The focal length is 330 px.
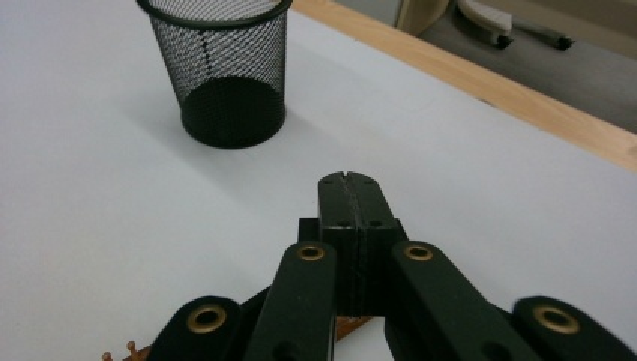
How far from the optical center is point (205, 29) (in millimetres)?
167

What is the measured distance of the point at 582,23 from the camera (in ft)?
3.400

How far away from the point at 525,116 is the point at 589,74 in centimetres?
166.2

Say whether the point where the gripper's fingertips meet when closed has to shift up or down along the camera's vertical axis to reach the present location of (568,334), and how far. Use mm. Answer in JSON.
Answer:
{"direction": "down", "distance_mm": 17}

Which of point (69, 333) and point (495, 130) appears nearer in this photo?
point (69, 333)

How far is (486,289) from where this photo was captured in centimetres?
19.4

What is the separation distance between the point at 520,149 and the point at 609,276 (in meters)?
0.110

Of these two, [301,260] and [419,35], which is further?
[419,35]

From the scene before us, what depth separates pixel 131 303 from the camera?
171 millimetres

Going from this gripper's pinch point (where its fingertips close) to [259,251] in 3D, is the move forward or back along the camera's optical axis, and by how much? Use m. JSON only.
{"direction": "forward", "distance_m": 0.083}

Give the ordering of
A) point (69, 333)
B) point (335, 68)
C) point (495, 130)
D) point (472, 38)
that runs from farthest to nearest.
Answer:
1. point (472, 38)
2. point (335, 68)
3. point (495, 130)
4. point (69, 333)

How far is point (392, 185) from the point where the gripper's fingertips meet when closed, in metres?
0.132

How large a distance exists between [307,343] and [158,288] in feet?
0.524

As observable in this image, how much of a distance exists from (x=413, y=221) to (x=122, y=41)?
1.040ft

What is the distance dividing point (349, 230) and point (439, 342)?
0.100 ft

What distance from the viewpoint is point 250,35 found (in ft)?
0.586

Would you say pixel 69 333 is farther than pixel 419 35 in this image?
No

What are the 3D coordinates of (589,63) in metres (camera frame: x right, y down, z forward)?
(1.328, -0.567, 1.585)

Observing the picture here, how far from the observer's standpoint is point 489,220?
0.738 feet

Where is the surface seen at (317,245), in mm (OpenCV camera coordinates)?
(0, 14, 72)

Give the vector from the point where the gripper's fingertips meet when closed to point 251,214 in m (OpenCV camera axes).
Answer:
(-0.052, 0.016, 0.099)

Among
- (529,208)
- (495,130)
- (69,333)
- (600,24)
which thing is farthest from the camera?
(600,24)

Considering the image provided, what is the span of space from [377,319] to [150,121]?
8.53 inches

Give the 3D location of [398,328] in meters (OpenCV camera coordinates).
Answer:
(0.017, 0.032, 0.070)

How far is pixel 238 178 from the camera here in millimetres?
228

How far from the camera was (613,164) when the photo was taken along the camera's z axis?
270 millimetres

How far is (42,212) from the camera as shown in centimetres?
19.8
